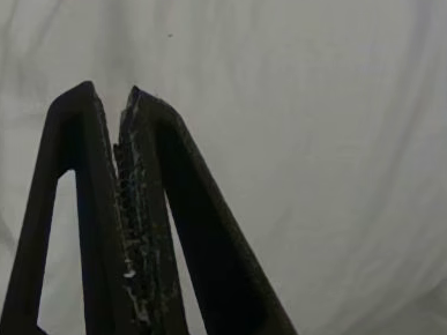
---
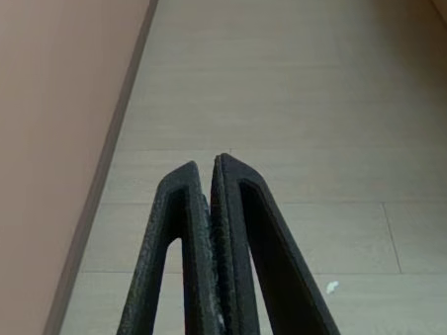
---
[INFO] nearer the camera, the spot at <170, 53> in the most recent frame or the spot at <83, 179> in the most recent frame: spot at <83, 179> in the most recent frame
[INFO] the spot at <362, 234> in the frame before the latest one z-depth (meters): 0.371
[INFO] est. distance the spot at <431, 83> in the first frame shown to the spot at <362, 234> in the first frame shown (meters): 0.077
